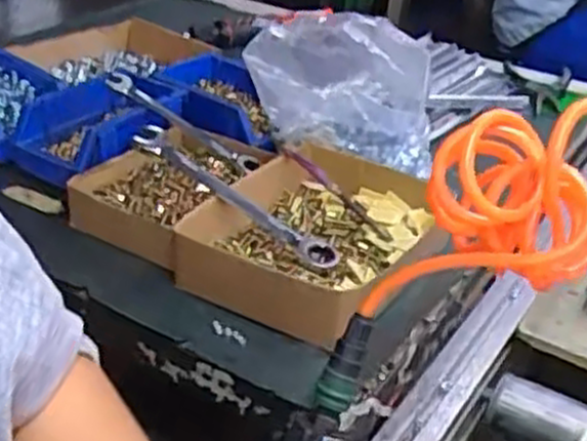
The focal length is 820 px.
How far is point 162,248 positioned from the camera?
70.3 centimetres

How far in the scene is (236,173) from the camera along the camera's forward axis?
811 millimetres

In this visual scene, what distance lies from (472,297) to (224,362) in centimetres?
24.6

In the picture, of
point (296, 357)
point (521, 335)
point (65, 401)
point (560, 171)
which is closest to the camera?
point (65, 401)

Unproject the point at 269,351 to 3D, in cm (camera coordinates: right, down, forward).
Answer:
(-1.8, 10.2, 63.8)

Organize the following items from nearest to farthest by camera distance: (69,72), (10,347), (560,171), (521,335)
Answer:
(10,347) → (560,171) → (521,335) → (69,72)

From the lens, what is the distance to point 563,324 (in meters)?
0.717

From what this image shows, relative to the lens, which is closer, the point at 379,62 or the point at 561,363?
the point at 561,363

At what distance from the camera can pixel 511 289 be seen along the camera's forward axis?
0.744 m

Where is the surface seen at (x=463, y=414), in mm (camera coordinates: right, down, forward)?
(132, 150, 635)

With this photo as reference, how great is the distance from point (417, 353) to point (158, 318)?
20.8 cm

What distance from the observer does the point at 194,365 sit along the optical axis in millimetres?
626

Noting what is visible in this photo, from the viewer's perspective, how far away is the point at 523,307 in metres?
0.735

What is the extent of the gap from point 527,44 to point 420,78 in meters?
0.800

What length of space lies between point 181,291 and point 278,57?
276 mm

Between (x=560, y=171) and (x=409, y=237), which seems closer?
(x=560, y=171)

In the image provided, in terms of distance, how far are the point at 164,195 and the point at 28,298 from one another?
16.82 inches

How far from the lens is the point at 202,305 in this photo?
2.213ft

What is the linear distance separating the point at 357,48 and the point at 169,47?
1.231ft

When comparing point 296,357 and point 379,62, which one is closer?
point 296,357

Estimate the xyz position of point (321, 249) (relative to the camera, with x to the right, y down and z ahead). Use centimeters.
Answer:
(2.3, 2.4, 68.9)

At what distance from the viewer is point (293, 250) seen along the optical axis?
69.6cm

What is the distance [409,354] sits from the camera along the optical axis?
0.645 metres
